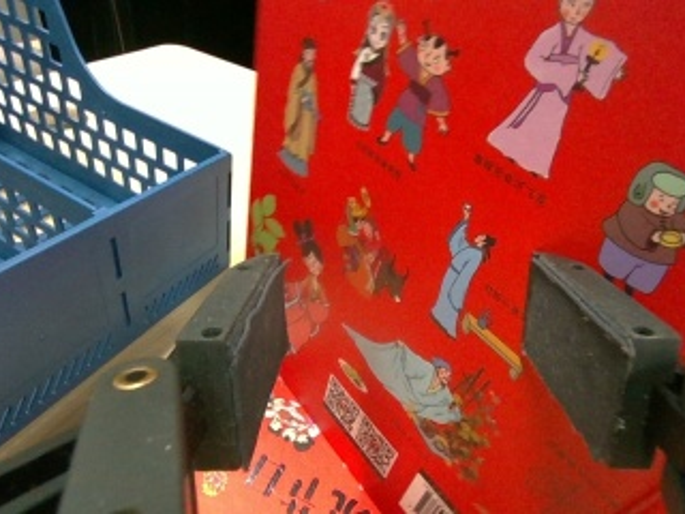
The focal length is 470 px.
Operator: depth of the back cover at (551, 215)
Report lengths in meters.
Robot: The depth is 0.105 meters.
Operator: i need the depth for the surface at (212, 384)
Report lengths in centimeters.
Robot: 7.2 centimeters or so.
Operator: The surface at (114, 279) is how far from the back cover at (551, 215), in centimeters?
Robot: About 21.1 centimeters apart.
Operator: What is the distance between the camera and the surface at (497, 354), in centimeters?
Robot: Somewhere near 12.1 centimeters.
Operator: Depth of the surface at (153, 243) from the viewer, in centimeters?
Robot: I'd estimate 25.4 centimeters.
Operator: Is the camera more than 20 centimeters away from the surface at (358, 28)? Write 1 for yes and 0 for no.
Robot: 0
